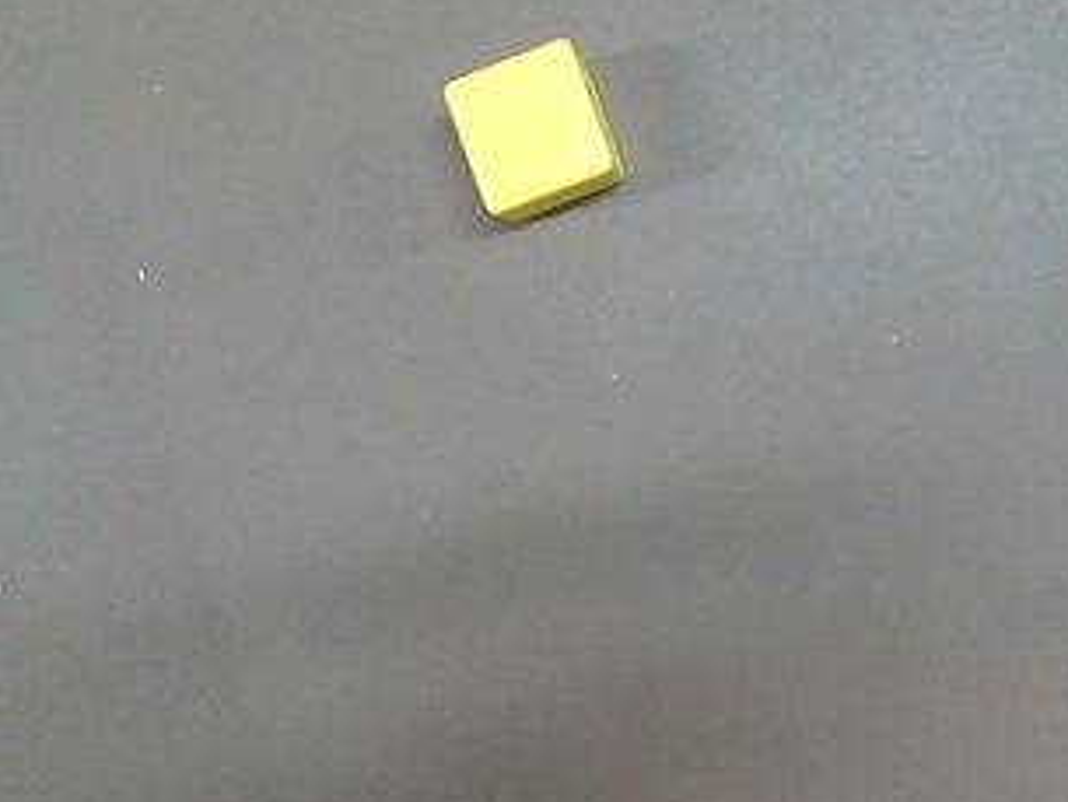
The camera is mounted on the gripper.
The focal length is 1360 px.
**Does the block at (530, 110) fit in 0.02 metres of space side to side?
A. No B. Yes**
A

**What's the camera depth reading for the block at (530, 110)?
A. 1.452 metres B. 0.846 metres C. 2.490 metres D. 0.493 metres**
D

